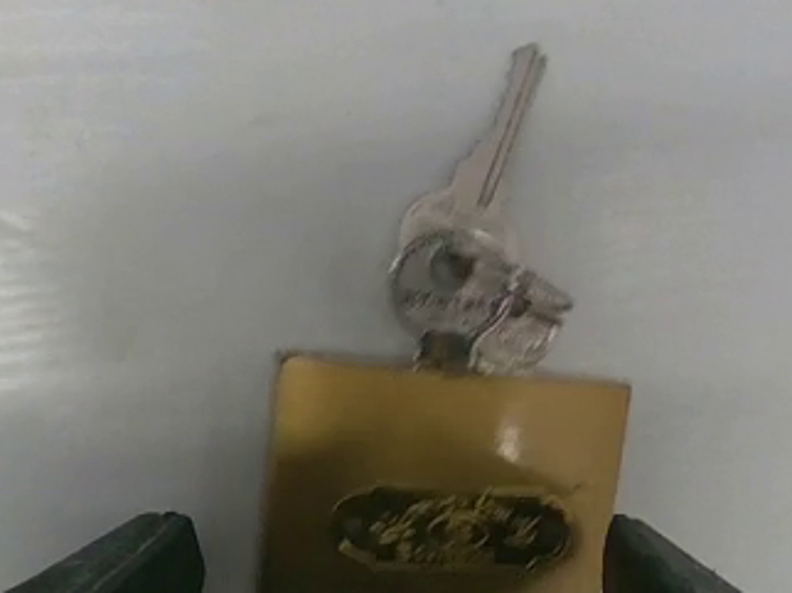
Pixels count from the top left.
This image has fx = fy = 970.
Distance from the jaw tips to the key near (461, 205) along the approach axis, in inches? Around 1.7 inches
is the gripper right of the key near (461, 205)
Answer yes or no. No
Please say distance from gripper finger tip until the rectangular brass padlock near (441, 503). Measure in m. Around 0.014 metres
